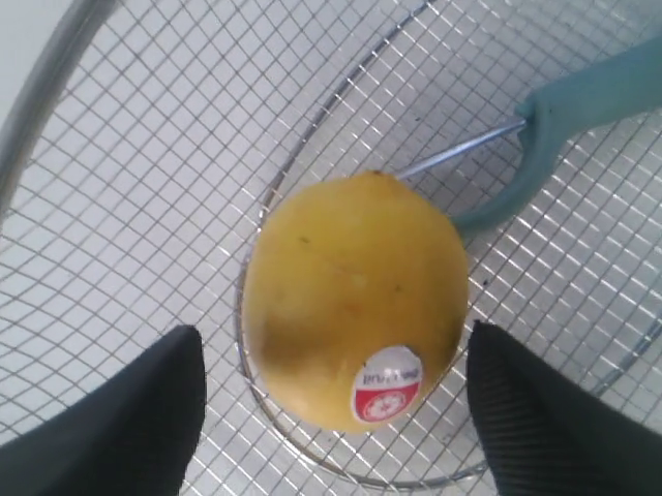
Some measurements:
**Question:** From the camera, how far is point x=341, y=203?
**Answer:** 12.5 centimeters

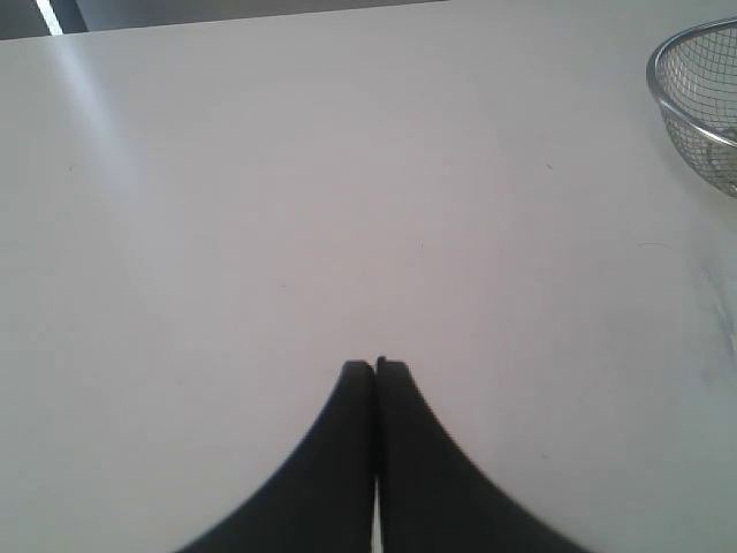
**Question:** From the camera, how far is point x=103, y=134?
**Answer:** 48.5 centimeters

